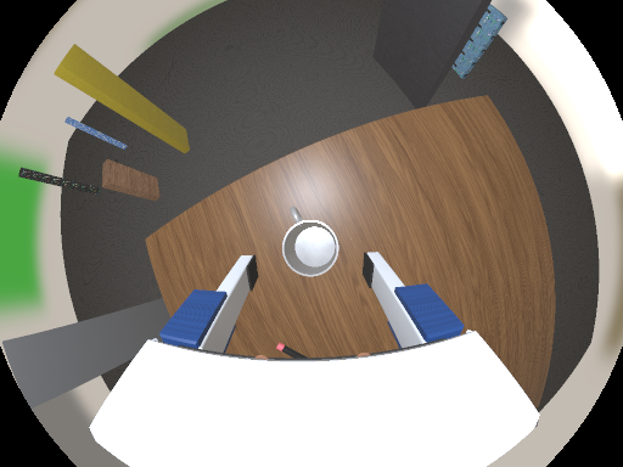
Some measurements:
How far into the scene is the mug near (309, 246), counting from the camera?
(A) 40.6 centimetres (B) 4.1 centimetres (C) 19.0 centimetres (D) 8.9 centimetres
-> A
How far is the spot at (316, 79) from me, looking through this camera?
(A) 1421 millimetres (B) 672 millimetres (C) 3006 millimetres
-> A
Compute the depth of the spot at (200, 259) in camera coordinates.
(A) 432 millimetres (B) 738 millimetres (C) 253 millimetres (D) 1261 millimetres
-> A
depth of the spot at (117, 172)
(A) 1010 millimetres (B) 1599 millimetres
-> A
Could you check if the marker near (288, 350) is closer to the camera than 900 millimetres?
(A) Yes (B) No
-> A
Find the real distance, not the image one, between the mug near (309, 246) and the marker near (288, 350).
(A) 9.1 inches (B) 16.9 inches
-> A
